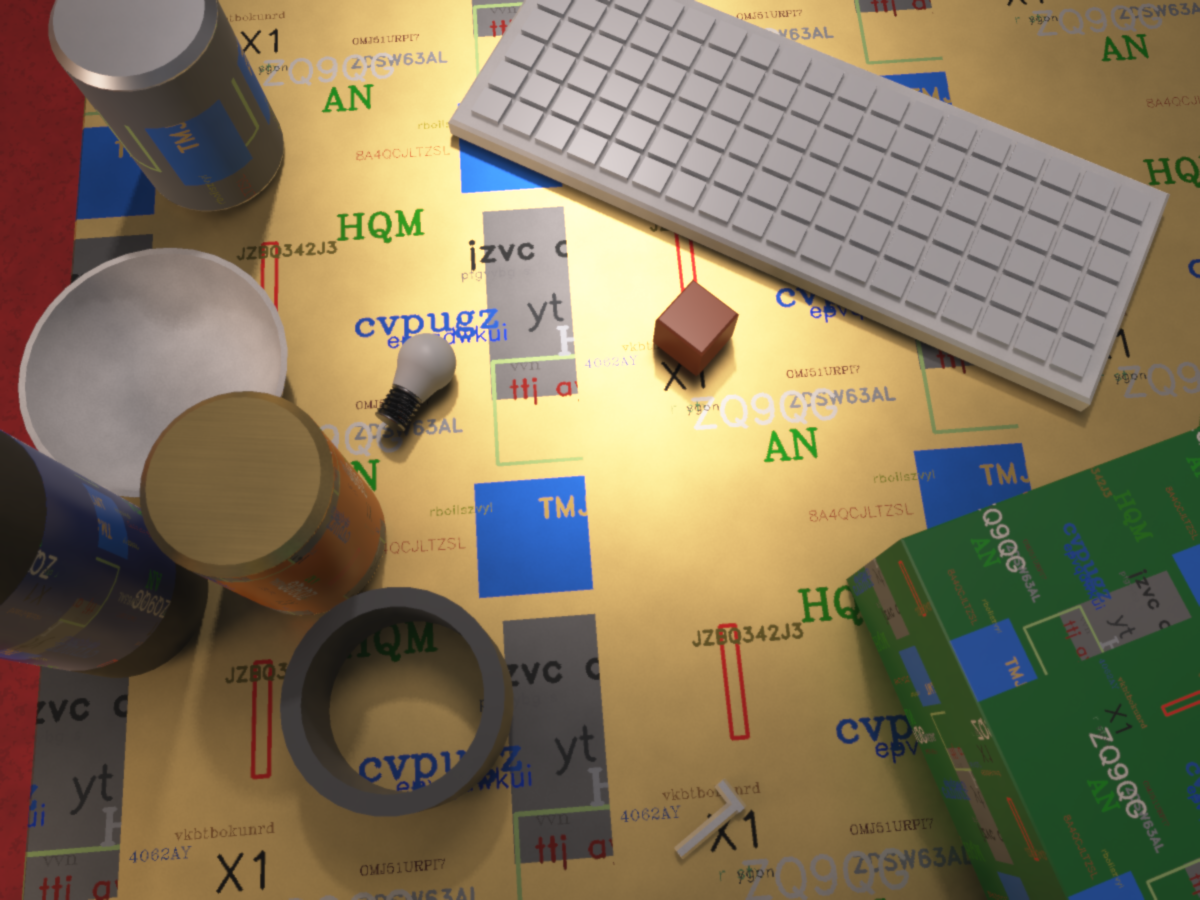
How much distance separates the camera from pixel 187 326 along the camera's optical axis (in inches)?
20.61

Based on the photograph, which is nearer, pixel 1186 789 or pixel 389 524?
pixel 1186 789

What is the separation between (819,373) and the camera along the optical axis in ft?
1.711

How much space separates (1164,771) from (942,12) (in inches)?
16.59

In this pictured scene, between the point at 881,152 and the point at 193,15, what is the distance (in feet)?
1.117

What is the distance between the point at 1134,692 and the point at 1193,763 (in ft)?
0.101

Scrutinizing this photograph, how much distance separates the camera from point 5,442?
337mm

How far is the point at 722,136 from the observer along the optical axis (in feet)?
1.778

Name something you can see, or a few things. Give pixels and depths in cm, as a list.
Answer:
- keyboard (825, 179): 53.5 cm

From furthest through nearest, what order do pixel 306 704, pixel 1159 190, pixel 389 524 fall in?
pixel 1159 190 → pixel 389 524 → pixel 306 704

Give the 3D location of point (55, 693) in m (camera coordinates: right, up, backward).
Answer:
(-0.251, -0.112, -0.475)

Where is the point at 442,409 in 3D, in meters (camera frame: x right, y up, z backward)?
(-0.079, 0.020, -0.515)

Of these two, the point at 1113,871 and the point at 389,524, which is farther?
the point at 389,524

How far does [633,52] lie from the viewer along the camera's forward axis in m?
0.557

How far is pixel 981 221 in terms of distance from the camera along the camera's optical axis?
1.742ft

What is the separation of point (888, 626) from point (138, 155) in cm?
41.7

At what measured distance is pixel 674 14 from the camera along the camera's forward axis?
564mm

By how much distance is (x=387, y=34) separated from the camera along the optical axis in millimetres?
580
